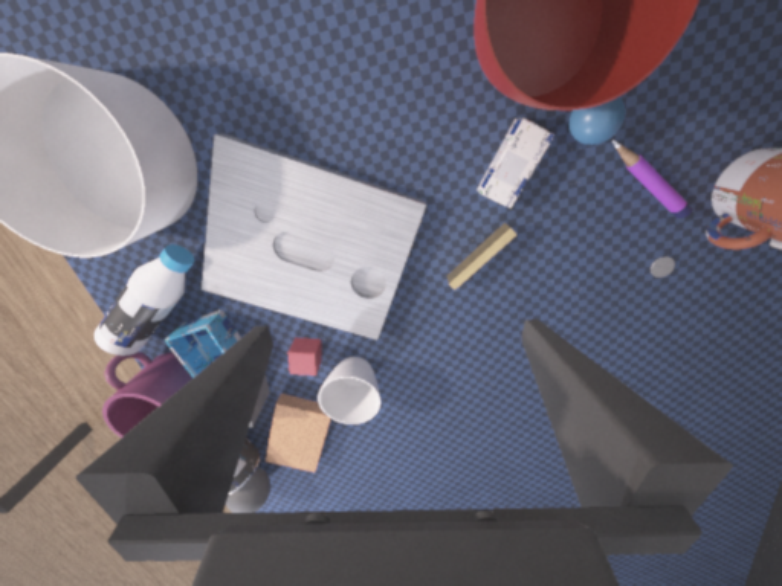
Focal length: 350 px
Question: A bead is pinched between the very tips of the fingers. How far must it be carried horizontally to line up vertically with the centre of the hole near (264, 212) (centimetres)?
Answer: 14.3cm.

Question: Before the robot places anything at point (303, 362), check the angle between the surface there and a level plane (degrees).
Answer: 1°.

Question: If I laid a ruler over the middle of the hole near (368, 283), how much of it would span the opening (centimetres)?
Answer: 4.0cm.

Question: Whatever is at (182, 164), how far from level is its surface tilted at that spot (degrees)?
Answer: 89°.

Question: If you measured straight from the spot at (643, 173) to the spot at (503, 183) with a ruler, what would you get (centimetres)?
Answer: 13.6cm.

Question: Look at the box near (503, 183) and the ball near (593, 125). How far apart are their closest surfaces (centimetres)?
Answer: 1.6cm.

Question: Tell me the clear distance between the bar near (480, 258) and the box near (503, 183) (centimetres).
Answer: 2.1cm.

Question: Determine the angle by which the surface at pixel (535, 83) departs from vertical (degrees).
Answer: 90°.

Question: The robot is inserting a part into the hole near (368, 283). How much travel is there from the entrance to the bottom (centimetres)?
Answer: 1.1cm.

